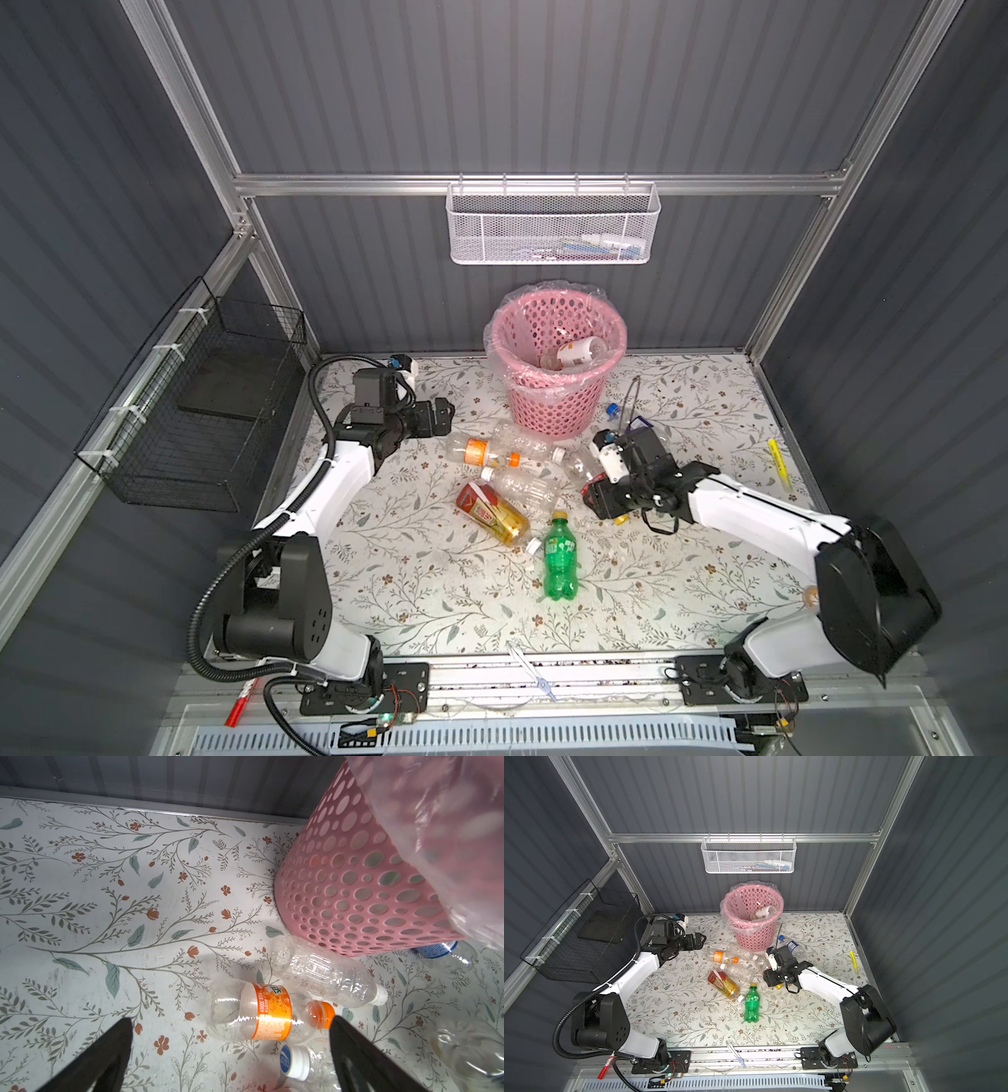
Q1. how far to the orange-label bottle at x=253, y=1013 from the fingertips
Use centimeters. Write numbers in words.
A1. Thirteen centimetres

